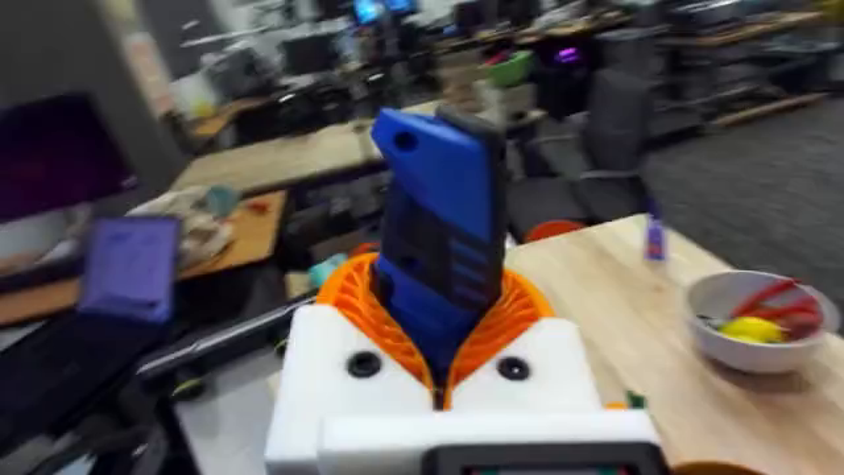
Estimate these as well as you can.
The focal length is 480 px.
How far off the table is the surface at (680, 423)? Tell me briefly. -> Relative to the table, the height of the surface at (680, 423) is 0.0 centimetres.
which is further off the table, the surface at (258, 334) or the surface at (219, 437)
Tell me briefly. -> The one that's higher is the surface at (258, 334).
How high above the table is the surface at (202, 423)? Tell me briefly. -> The surface at (202, 423) is 27.5 centimetres above the table.
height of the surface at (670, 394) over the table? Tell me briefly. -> Relative to the table, the height of the surface at (670, 394) is 0.0 centimetres.
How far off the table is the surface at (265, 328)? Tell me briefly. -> Measured up from the table, the surface at (265, 328) is at 31.2 centimetres.
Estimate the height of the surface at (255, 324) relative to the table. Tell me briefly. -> Relative to the table, the height of the surface at (255, 324) is 31.6 centimetres.
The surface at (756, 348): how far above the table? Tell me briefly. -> Relative to the table, the height of the surface at (756, 348) is 5.9 centimetres.
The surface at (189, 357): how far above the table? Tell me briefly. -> The surface at (189, 357) is 31.9 centimetres above the table.
